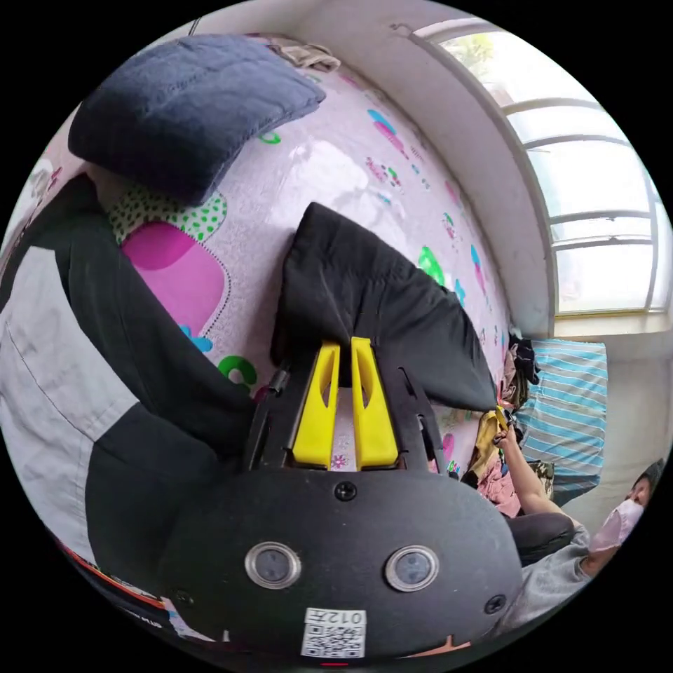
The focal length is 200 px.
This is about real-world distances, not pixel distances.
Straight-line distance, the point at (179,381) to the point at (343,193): 40.8 cm.
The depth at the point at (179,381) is 13.1 cm.
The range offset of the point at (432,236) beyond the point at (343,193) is 22.4 cm.
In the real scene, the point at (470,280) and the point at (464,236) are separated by 25.7 cm, point to point.
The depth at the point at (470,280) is 77.9 cm.
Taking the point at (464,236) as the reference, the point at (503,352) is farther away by 51.5 cm.
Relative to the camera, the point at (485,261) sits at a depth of 107.3 cm.
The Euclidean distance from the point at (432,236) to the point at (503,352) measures 139.8 cm.
